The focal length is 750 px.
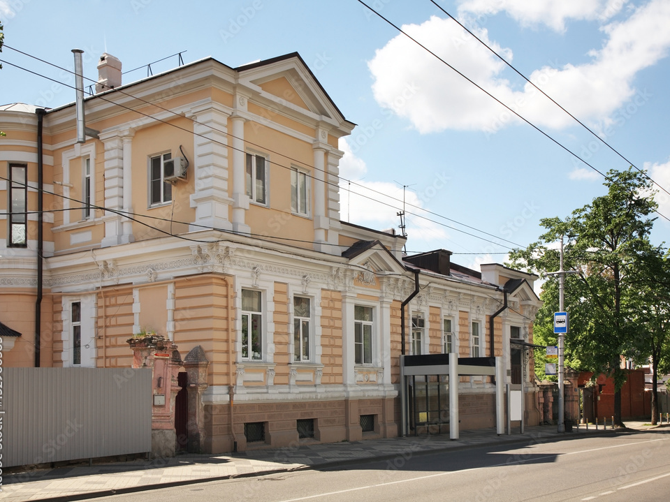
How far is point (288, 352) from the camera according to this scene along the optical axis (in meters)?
21.3

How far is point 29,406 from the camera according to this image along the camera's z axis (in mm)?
14938

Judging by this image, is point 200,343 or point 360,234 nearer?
point 200,343

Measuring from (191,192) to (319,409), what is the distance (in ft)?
24.3

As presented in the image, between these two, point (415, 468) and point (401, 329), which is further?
point (401, 329)

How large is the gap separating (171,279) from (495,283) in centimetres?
1750

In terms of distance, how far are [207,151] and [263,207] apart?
7.95 ft

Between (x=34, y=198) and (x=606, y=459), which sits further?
(x=34, y=198)

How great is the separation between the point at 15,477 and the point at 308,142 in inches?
517

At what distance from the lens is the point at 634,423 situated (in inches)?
1510

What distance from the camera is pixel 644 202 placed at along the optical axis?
3323 cm

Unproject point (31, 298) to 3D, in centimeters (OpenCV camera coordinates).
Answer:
(-906, 142, 2239)

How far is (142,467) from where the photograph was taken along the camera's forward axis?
15.8 m

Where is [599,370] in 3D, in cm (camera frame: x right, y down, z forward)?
(1162, 526, 3312)

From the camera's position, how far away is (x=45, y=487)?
508 inches

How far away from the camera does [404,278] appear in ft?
86.1

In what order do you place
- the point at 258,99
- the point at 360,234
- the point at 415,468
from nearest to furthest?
the point at 415,468, the point at 258,99, the point at 360,234

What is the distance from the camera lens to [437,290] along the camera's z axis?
28802mm

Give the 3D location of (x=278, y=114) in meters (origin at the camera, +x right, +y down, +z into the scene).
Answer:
(-1.67, -4.05, 22.21)

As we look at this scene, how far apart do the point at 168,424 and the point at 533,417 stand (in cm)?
2098

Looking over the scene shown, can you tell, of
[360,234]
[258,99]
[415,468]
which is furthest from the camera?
[360,234]

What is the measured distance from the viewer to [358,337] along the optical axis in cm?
2475

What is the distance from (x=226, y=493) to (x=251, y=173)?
34.8 feet
